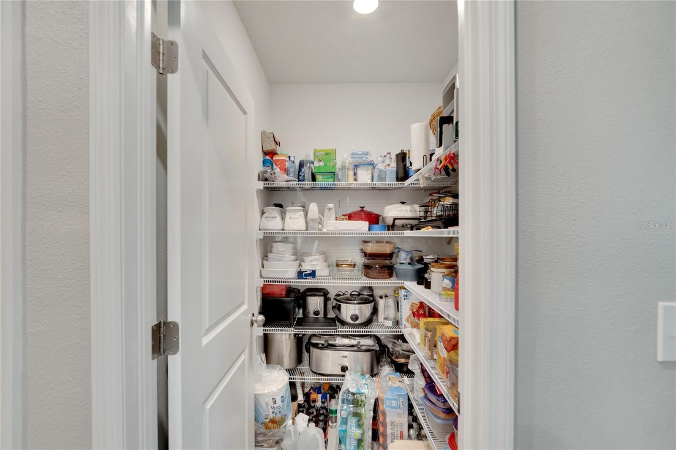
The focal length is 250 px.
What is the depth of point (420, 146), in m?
1.506
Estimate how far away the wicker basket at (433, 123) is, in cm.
131.2
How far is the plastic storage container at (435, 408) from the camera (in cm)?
111.1
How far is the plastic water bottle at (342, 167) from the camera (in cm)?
189.7
